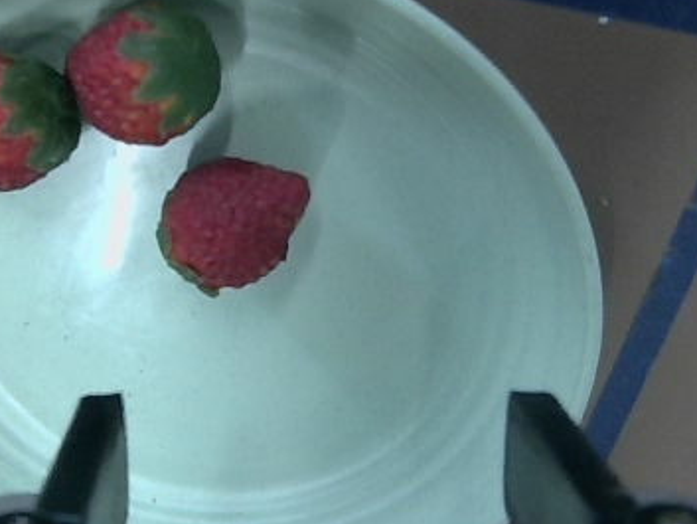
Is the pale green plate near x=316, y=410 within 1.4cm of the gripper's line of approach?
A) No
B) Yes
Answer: A) No
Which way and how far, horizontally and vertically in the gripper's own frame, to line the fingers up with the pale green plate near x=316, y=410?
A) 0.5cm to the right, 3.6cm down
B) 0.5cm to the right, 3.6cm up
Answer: A) 0.5cm to the right, 3.6cm down
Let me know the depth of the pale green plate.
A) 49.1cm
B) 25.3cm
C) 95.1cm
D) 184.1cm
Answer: B) 25.3cm
